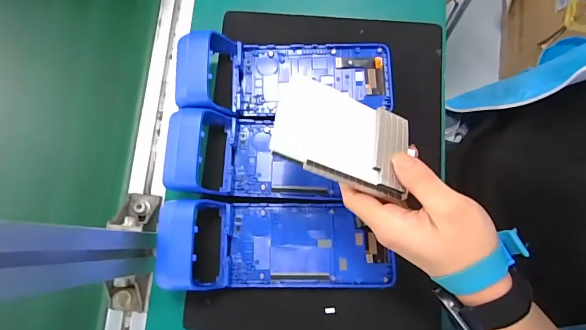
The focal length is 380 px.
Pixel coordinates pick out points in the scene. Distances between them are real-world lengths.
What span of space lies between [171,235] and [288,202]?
11.7 centimetres

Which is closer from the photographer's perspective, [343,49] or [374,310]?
[374,310]

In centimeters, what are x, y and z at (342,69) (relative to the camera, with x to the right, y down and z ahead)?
(5.5, -10.5, 42.4)

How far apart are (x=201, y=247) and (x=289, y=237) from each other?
90 mm

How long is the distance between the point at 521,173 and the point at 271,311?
0.27 meters

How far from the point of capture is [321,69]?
426 mm

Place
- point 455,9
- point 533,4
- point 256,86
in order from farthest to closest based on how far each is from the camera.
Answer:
point 533,4 → point 455,9 → point 256,86

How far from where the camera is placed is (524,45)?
114.9cm

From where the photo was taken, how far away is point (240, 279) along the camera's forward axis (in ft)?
1.24

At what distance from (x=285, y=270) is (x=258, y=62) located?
0.23 metres

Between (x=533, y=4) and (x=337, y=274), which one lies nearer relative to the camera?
(x=337, y=274)

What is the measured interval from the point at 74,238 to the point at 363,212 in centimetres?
20.6

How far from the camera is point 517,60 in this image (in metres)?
1.17

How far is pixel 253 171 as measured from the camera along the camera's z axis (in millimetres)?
402

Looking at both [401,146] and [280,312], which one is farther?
[280,312]

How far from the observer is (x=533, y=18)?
1.11 meters

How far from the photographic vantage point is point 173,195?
38.3cm

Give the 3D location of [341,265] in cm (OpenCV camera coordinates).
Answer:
(4.8, 10.0, 38.4)

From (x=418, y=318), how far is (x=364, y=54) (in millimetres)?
279

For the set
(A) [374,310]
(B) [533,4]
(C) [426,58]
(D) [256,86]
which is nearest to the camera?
(A) [374,310]

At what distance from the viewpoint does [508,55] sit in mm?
1177

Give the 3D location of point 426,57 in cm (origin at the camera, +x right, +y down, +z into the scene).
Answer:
(19.5, -15.8, 56.3)

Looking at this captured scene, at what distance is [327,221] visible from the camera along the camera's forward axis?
1.288 ft
